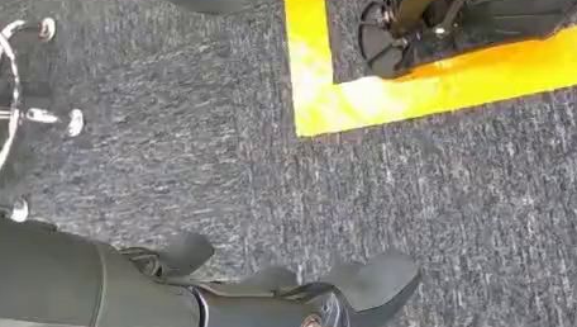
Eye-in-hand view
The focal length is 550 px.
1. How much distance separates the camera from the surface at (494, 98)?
24.4 in from the camera.
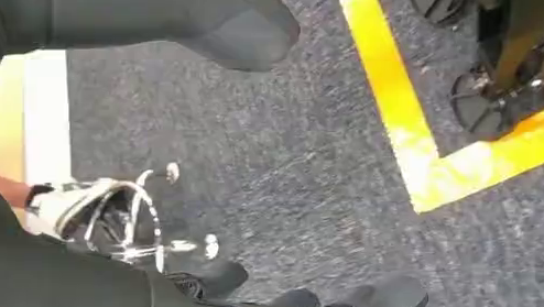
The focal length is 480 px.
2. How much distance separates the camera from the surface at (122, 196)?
46.0 in from the camera.
